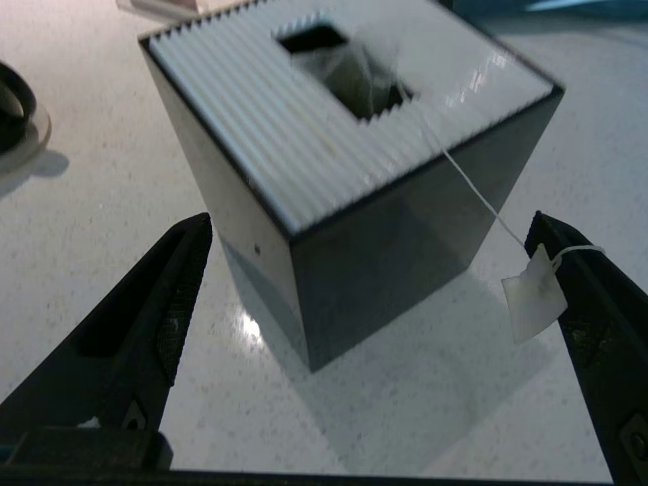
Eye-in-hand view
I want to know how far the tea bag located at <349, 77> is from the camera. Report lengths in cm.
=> The depth of the tea bag located at <349, 77> is 18.2 cm.
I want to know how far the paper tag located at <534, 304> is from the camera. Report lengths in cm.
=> The depth of the paper tag located at <534, 304> is 11.1 cm.
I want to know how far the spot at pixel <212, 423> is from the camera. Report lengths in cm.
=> The depth of the spot at pixel <212, 423> is 25.5 cm.
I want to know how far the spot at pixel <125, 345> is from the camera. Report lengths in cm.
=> The depth of the spot at pixel <125, 345> is 7.7 cm.
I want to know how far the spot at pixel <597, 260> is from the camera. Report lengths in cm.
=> The depth of the spot at pixel <597, 260> is 9.6 cm.
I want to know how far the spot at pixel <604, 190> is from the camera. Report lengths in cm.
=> The depth of the spot at pixel <604, 190> is 33.9 cm.
